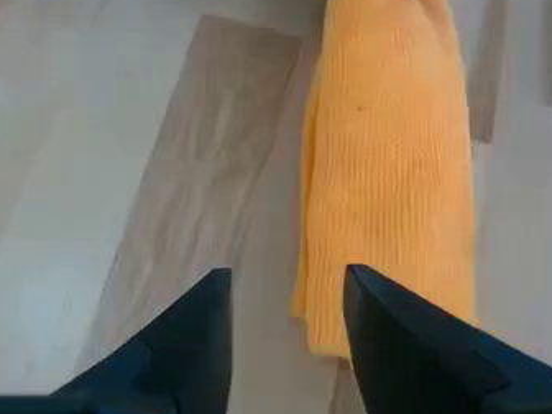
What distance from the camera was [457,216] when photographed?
18.3 centimetres

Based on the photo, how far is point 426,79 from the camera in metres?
0.19

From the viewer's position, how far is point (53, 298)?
0.632ft

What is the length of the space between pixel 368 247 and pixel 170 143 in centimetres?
9.6

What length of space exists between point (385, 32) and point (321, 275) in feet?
0.30

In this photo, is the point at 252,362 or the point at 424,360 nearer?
the point at 424,360

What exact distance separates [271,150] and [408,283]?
0.09m

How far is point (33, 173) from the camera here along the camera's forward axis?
206 mm

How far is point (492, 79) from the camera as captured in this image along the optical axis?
254 millimetres

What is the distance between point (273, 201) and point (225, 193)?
0.78 inches

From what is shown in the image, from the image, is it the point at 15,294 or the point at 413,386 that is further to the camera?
the point at 15,294

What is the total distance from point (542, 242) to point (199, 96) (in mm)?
158

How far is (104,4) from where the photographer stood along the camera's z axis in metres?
0.23

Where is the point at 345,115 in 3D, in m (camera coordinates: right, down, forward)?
(0.023, -0.031, 0.183)

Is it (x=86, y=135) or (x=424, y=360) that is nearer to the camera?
(x=424, y=360)

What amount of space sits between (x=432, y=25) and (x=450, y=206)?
72mm

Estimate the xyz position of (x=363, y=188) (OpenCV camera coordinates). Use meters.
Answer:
(0.028, -0.006, 0.176)

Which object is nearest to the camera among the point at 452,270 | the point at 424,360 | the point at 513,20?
the point at 424,360

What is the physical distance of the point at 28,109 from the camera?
214mm

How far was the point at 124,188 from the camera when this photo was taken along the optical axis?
210mm

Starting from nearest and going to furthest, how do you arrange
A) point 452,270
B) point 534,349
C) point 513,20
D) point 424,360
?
point 424,360
point 452,270
point 534,349
point 513,20

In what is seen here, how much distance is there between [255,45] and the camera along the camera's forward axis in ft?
0.79

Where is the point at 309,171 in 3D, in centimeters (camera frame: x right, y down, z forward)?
(1.1, -1.3, 19.1)
